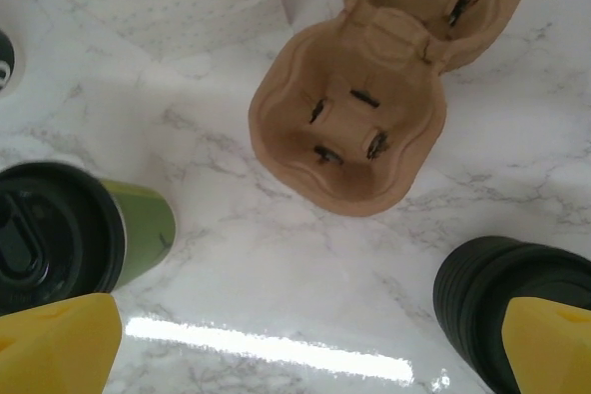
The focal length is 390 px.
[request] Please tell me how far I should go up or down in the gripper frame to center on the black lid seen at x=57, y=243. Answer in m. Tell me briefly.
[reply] It's 0.043 metres down in the gripper's frame.
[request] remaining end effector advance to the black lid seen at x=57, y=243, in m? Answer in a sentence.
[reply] For the fingertips to be even with the black lid seen at x=57, y=243, the arm must advance 0.086 metres.
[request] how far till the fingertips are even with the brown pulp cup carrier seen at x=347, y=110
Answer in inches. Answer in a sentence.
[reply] The approach-axis offset between the TCP and the brown pulp cup carrier seen at x=347, y=110 is 7.6 inches.
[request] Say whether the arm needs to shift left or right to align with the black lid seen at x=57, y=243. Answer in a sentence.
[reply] For alignment with the black lid seen at x=57, y=243, the direction of travel is left.
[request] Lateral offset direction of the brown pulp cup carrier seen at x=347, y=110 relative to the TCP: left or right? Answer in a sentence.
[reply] To bring the tool in line with the brown pulp cup carrier seen at x=347, y=110, nudge it right.
